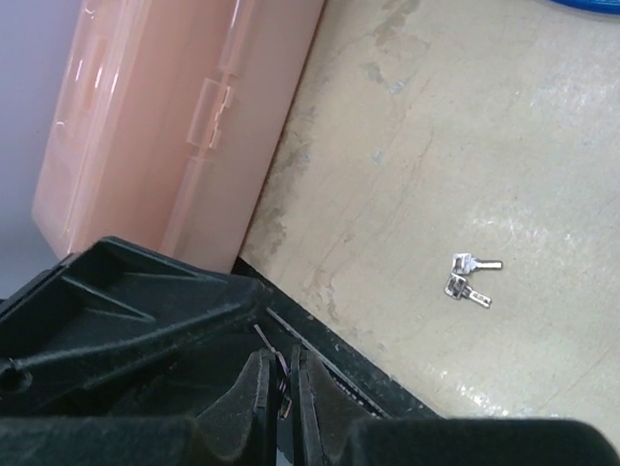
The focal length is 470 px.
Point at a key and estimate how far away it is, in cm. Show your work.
Position in the image: (459, 290)
Edge pixels: (448, 282), (491, 304)
Span in pixels = sqrt((491 - 448)^2 + (304 - 282)^2) = 48 px
Real span: about 3.8 cm
Distance = focal length * real span / span in pixels = 470 * 3.8 / 48 = 37.2 cm
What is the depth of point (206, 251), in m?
0.566
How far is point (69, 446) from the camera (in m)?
0.033
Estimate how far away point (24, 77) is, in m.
0.575
